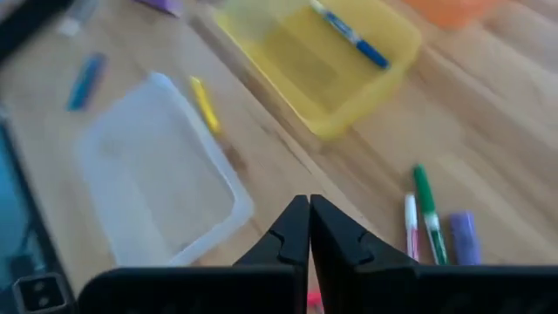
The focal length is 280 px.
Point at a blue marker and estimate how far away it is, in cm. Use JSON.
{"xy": [91, 70], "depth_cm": 42.2}
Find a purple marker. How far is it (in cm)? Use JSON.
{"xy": [462, 219], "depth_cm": 24.2}
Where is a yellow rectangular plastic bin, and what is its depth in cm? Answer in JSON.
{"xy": [332, 84], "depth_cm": 31.9}
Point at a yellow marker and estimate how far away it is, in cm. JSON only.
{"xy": [204, 103], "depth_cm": 35.0}
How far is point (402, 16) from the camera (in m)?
0.321
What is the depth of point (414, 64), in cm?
30.1
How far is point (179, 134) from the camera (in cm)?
35.3
